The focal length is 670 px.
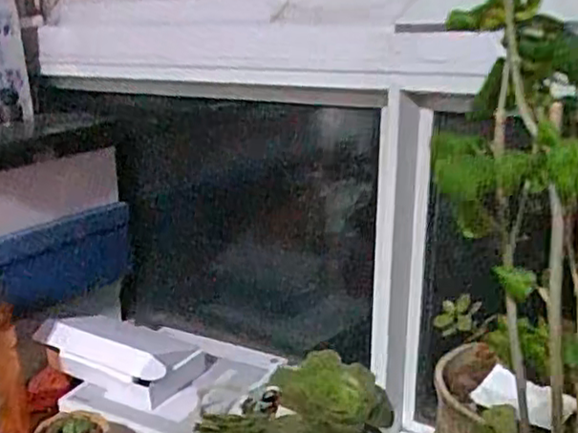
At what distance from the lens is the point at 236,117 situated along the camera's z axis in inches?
41.68

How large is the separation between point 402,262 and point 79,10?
70.3 centimetres

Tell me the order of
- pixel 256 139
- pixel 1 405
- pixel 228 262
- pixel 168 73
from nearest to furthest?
pixel 1 405, pixel 168 73, pixel 256 139, pixel 228 262

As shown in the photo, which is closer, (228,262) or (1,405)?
(1,405)

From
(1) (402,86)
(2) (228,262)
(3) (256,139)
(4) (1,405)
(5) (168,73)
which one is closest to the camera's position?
(1) (402,86)

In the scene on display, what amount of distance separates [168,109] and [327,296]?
0.495 m

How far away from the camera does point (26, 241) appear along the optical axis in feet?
3.281

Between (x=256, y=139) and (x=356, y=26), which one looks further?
(x=256, y=139)

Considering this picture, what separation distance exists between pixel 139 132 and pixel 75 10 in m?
0.240

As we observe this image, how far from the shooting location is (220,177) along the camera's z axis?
3.974ft

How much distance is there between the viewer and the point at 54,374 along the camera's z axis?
1017 millimetres

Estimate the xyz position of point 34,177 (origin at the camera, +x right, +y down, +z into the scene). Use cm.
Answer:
(-37.6, -5.8, 97.3)

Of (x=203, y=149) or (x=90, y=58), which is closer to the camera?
(x=90, y=58)

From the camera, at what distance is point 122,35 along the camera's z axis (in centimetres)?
102.7

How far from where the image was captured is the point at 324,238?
4.150 ft

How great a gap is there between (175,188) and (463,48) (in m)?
0.698

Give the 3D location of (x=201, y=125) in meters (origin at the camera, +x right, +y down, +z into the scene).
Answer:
(-0.147, -0.151, 1.111)

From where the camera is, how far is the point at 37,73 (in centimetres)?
110.8

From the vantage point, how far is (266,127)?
107.6 cm

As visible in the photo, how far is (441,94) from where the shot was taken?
757mm

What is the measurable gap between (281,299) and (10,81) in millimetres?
655

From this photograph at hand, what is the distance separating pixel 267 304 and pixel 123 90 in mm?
535

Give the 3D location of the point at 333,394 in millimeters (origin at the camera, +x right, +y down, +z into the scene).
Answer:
(33, 132, 491)
